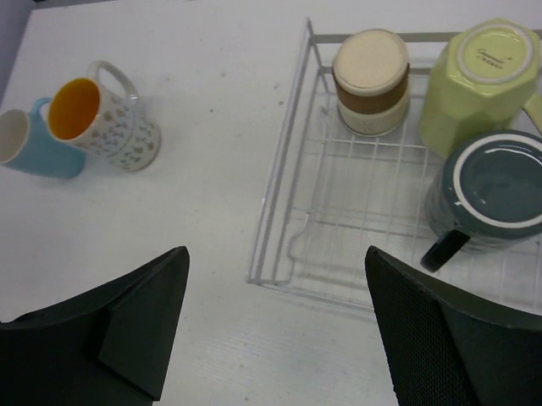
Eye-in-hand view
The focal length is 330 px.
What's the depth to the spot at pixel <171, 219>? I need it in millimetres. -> 465 millimetres
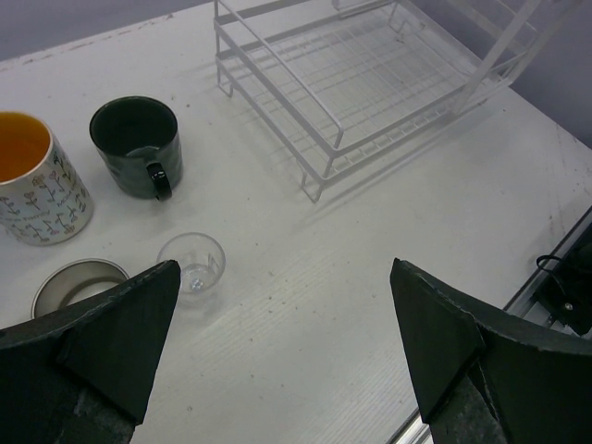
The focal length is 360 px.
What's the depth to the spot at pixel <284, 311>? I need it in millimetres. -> 403 millimetres
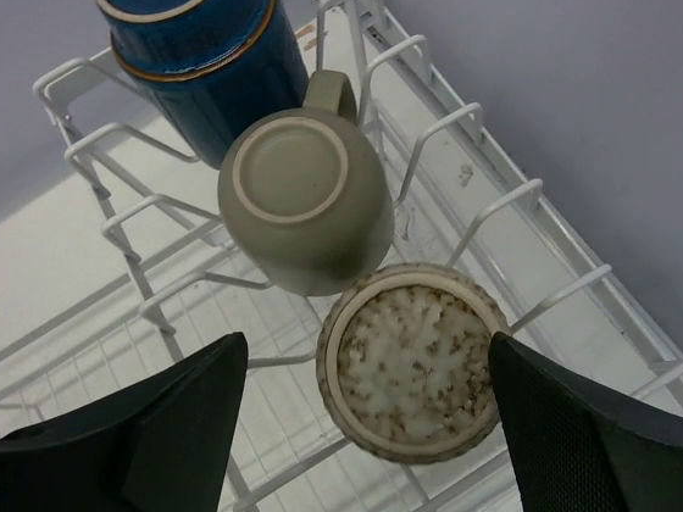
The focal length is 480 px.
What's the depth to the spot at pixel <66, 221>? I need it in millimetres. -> 505 millimetres
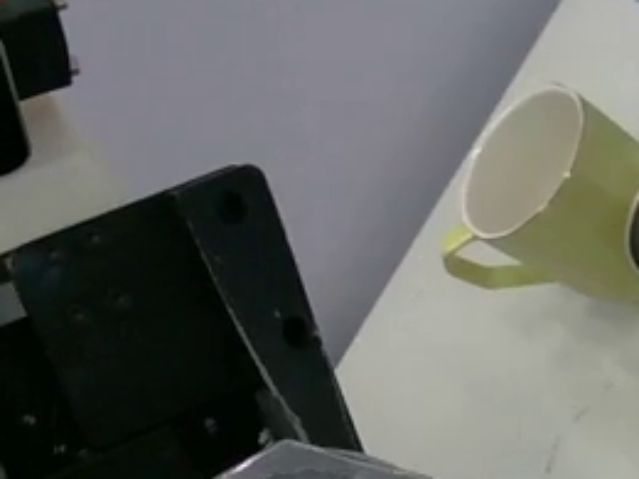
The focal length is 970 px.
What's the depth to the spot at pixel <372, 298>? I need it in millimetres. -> 812 millimetres
